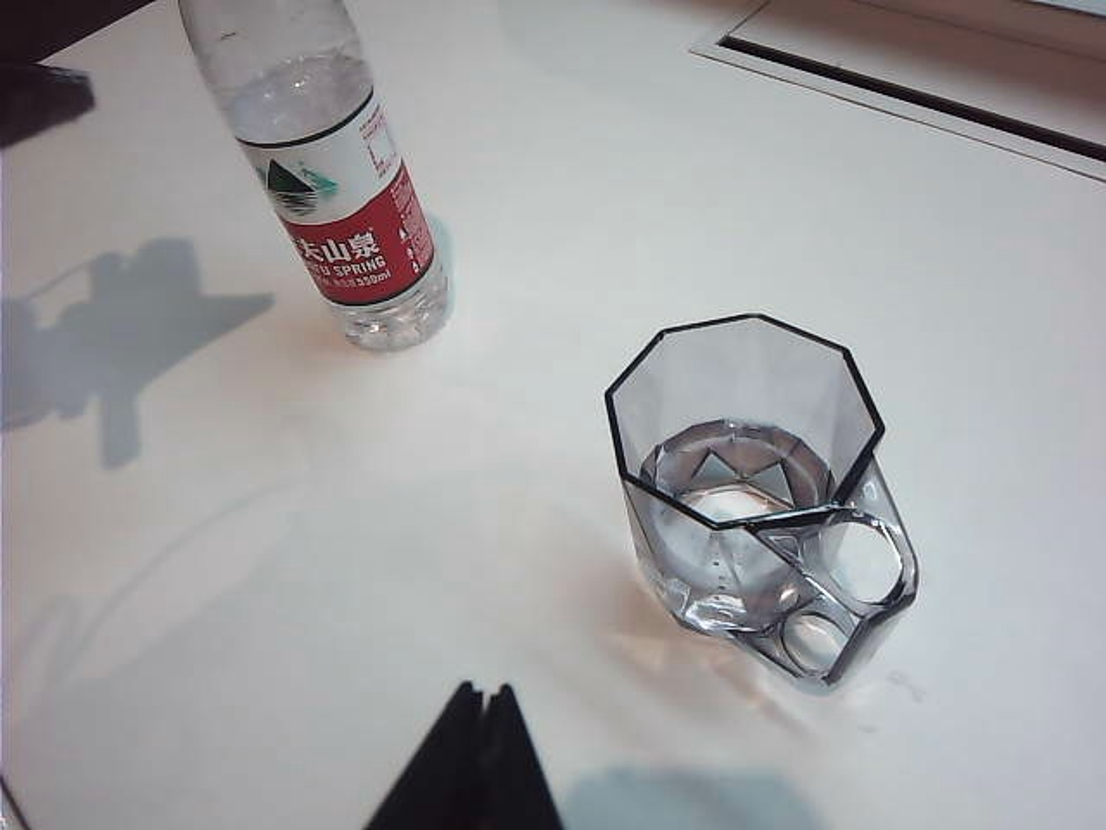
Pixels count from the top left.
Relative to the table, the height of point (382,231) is 7.5 centimeters.
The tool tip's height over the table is 19.7 centimeters.
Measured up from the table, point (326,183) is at 10.7 centimeters.
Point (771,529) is 9.8 centimeters above the table.
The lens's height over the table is 29.3 centimeters.
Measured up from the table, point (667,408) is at 6.8 centimeters.
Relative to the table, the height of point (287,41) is 16.9 centimeters.
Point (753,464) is 3.0 centimeters above the table.
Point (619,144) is 0.0 centimeters above the table.
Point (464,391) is 0.0 centimeters above the table.
